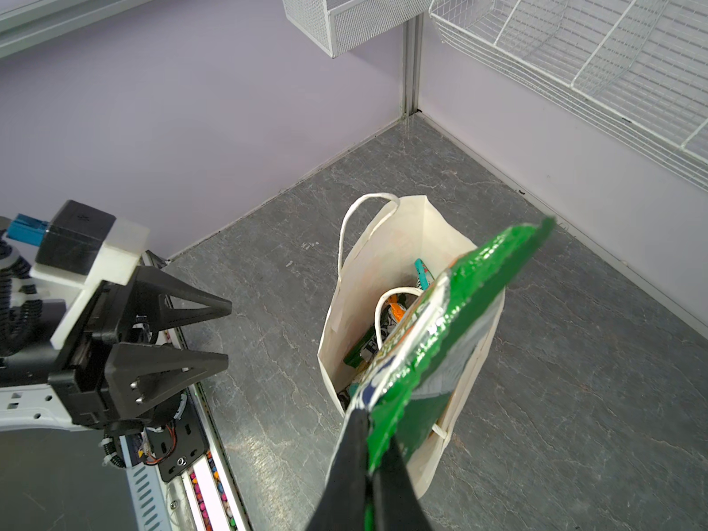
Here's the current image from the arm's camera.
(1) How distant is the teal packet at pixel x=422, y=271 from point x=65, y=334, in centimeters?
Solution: 35.2 centimeters.
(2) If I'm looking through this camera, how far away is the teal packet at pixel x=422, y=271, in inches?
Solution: 16.0 inches.
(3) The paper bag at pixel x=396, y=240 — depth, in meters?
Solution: 0.351 meters.
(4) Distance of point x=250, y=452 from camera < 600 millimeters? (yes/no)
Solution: Yes.
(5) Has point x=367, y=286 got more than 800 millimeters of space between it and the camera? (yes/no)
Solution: No.
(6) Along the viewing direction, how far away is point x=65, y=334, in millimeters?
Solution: 213 millimeters.
